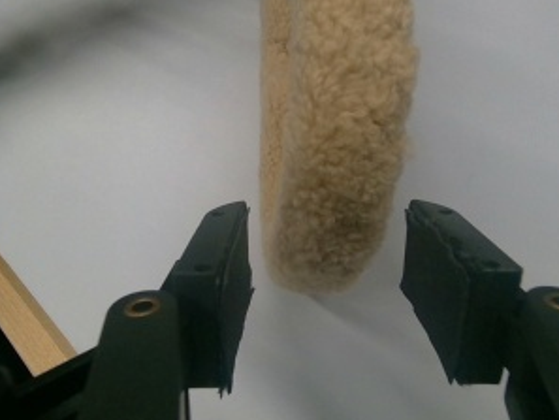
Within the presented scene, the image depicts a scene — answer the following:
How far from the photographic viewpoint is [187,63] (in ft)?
0.963

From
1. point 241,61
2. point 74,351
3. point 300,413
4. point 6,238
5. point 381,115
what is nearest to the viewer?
point 381,115

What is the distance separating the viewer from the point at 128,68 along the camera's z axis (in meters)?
0.300

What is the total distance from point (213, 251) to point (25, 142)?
25.4 cm

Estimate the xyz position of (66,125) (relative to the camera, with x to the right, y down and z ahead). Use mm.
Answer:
(-142, -57, 277)

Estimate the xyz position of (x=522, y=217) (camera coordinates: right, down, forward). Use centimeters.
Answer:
(11.7, 0.4, 19.2)

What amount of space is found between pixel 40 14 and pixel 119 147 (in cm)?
19.9

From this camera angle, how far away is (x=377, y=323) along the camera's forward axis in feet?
0.578

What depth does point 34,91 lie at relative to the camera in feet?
0.993

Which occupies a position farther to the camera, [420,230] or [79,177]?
[79,177]

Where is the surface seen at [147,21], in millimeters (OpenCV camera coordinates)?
(-105, -151, 329)

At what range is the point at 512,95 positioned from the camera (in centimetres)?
23.3

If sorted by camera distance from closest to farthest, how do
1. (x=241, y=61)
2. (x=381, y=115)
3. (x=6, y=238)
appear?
(x=381, y=115), (x=6, y=238), (x=241, y=61)

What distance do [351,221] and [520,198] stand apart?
0.476 feet

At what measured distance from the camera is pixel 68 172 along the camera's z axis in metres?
0.254

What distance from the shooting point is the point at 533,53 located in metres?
0.248

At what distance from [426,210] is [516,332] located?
3.4 cm

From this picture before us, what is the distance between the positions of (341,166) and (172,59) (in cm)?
25.0

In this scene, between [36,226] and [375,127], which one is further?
[36,226]

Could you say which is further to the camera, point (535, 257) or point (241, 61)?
point (241, 61)

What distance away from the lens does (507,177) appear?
0.205 meters

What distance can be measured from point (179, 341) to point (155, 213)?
0.175 m

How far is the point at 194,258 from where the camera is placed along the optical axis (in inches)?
3.06
